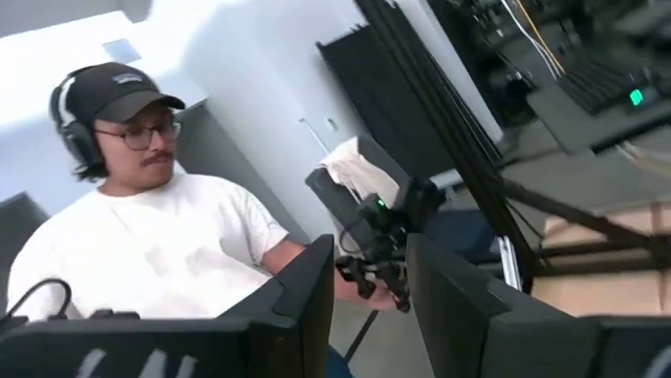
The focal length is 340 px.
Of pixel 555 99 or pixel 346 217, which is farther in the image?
pixel 346 217

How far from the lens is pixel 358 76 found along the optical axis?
3.14 m

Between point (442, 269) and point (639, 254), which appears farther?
point (639, 254)

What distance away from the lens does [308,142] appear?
10.364ft

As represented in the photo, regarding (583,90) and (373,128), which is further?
(373,128)

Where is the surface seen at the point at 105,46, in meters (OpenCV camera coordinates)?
(-2.195, -1.323, 3.107)

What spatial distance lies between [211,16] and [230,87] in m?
0.64

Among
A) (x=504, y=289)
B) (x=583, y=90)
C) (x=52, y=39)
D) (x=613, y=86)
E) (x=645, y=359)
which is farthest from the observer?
(x=52, y=39)

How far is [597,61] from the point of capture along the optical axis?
1121mm

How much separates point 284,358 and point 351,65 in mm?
3299

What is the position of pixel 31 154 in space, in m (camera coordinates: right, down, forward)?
(-2.141, -0.241, 2.314)

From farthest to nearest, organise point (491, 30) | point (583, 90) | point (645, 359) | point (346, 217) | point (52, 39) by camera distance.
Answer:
point (491, 30) → point (52, 39) → point (346, 217) → point (583, 90) → point (645, 359)

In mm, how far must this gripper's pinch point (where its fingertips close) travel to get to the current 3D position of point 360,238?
619

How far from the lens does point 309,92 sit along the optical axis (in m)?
3.13

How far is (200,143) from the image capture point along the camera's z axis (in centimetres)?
360.3

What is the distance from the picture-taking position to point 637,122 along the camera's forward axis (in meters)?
0.79

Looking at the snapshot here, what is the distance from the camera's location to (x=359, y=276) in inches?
28.17

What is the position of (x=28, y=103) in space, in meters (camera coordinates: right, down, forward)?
(-2.315, -0.637, 2.478)

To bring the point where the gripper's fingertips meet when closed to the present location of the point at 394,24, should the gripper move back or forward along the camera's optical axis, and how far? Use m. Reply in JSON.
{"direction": "forward", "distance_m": 0.435}

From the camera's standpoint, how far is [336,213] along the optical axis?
62.04 inches

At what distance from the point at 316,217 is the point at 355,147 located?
2.11 m

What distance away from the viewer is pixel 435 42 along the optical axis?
127.92 inches

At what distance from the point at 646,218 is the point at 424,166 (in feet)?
8.72

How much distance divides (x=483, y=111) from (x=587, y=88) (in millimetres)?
2503

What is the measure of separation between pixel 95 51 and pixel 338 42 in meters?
2.19

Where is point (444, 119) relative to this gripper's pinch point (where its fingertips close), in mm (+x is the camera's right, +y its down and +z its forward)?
(162, -139, 469)

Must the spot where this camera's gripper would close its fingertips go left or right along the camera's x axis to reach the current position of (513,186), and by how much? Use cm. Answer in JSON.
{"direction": "right", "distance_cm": 28.7}
